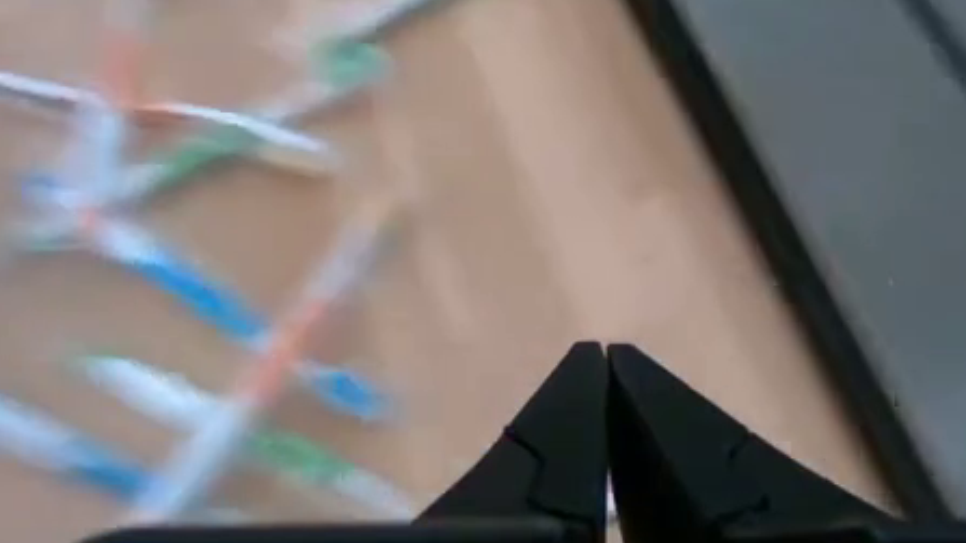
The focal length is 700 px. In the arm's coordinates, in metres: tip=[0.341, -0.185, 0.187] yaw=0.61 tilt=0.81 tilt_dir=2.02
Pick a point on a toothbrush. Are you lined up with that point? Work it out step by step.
Toothbrush: pixel (152, 390)
Spot straight below the gripper: (488, 500)
Error right in the picture ~ -0.140 m
Error up in the picture ~ 0.039 m
Picture right, in the arm's axes = (cos(yaw), sin(yaw)) = (cos(0.61), sin(0.61)) = (0.820, 0.573)
Picture up, in the arm's axes = (-sin(yaw), cos(yaw)) = (-0.573, 0.820)
Move = error right * picture right + error up * picture up = -0.140 * (0.820, 0.573) + 0.039 * (-0.573, 0.820) = (-0.137, -0.048) m
New position = tip + move = (0.341, -0.185) + (-0.137, -0.048) = (0.204, -0.233) m
Distance to move = sqrt((-0.137)**2 + (-0.048)**2) = 0.145 m
Lined up (within 0.02 m)? 0.145 >= 0.02, so no
